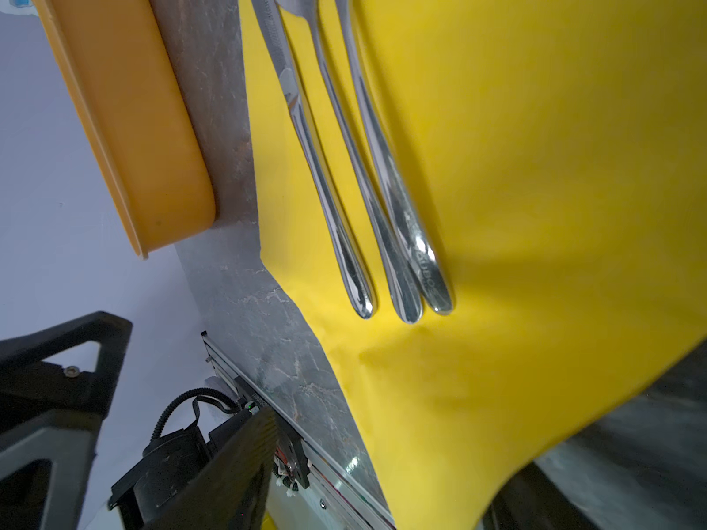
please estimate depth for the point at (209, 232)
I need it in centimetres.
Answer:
Close to 33.5cm.
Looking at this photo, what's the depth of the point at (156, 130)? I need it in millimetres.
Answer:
The camera is 239mm from the point at (156, 130).
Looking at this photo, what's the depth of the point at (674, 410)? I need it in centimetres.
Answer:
Estimated at 6.6cm.
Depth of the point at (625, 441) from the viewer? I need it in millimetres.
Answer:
About 76mm.
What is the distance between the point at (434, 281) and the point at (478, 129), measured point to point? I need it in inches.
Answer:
My estimate is 1.9in.
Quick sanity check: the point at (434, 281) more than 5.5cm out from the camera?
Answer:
yes
